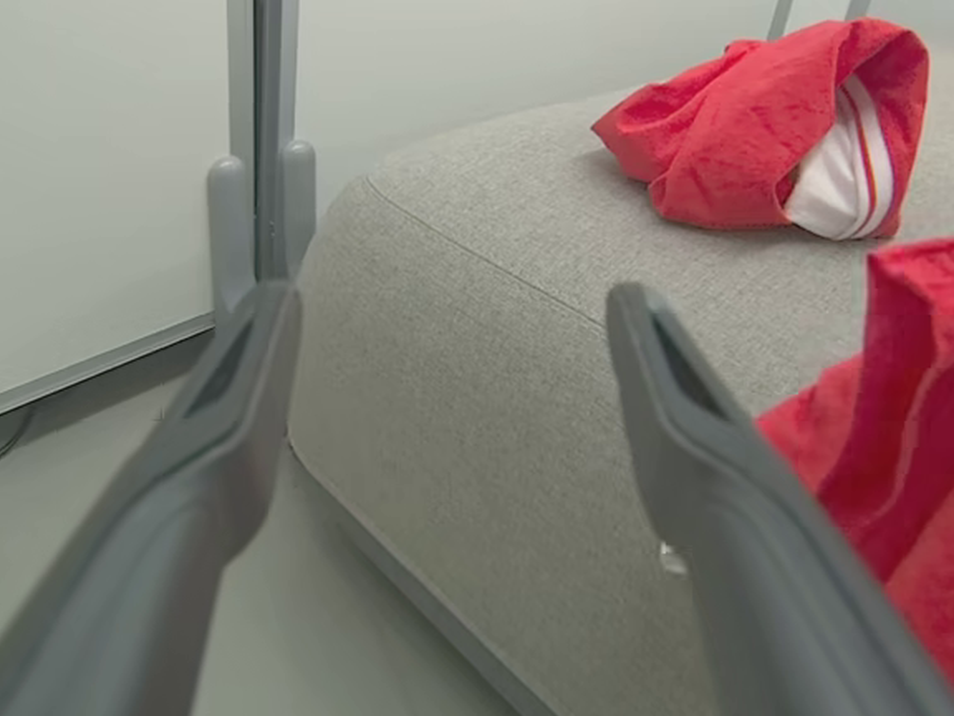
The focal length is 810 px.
From this photo, how wide is the garment at column 770, row 140?
[A] 30mm
[B] 102mm
[C] 55mm
[D] 16mm
B
Compute the real length of the garment at column 770, row 140.
[A] 159mm
[B] 94mm
[C] 56mm
A
